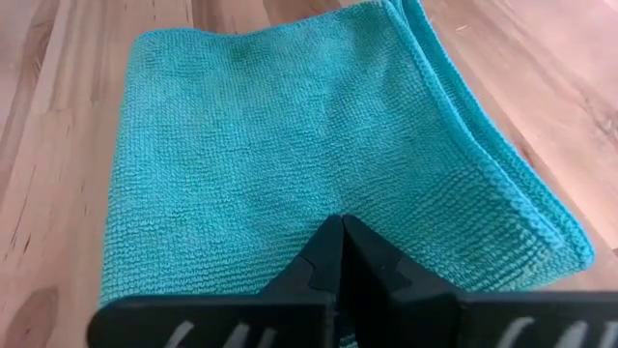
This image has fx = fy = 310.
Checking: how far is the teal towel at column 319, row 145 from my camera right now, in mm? Around 131 mm
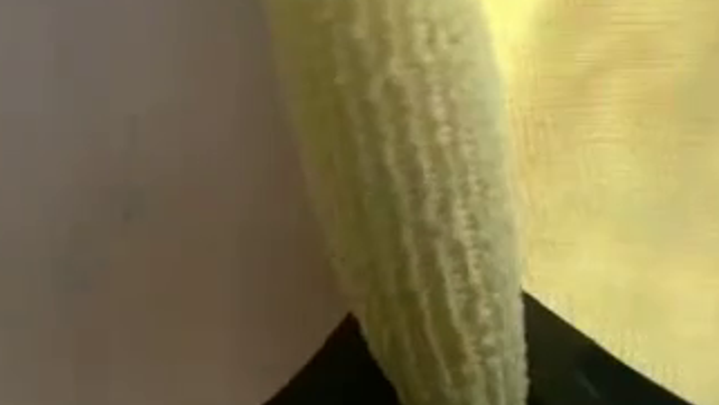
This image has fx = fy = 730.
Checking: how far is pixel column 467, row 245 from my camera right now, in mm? Around 76 mm
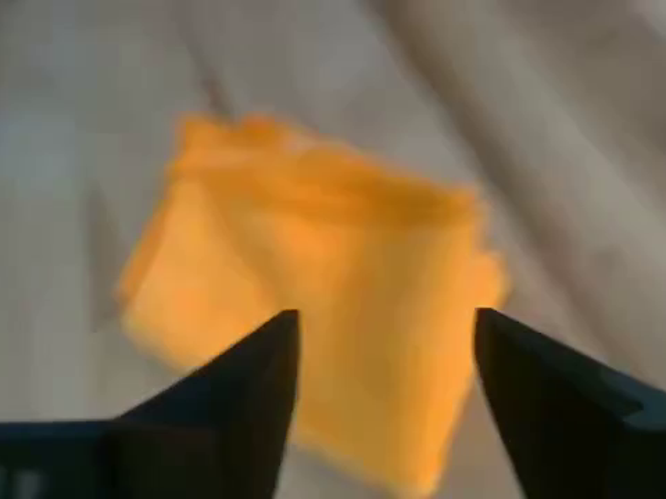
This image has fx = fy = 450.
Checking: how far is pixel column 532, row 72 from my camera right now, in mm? Around 178 mm
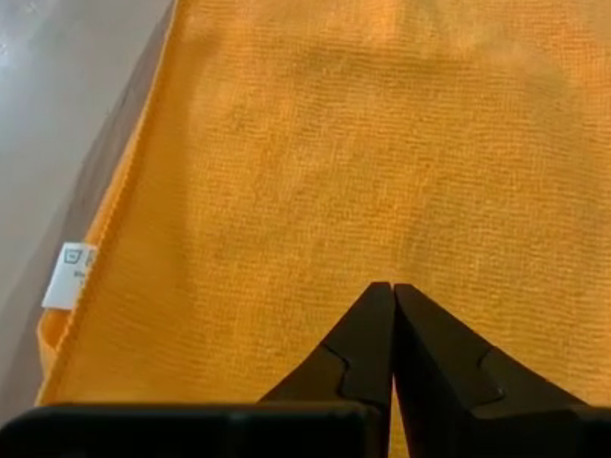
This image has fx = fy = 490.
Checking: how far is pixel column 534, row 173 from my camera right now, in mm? Around 154 mm
